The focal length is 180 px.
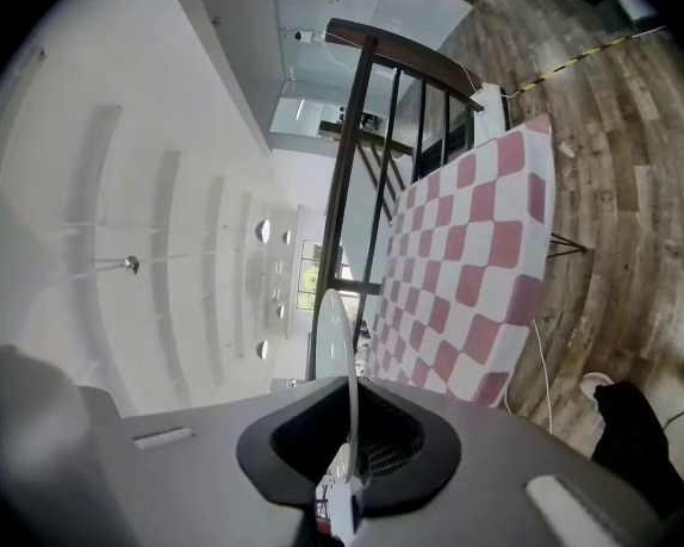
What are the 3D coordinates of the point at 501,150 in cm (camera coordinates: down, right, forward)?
(-24.6, 30.1, 23.9)

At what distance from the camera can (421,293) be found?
0.50 meters

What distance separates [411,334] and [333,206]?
0.63 m

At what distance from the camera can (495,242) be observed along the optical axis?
0.27 metres

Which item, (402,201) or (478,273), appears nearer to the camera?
(478,273)

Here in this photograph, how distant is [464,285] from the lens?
0.34 meters

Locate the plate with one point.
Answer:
(334,347)

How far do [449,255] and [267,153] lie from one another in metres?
3.52

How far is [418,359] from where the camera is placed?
0.45 meters

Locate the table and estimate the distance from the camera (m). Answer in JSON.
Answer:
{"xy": [474, 253], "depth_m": 0.318}

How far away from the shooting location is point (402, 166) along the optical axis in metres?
2.25

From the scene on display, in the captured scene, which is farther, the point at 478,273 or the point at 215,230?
the point at 215,230

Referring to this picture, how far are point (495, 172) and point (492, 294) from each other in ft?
0.80

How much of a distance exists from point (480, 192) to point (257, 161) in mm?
3598

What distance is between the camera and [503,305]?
23.6cm

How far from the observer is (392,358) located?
1.970ft

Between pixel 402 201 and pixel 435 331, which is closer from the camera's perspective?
pixel 435 331

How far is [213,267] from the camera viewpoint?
3.74m

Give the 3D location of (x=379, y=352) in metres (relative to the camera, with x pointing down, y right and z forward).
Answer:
(0.336, 0.158, 0.717)
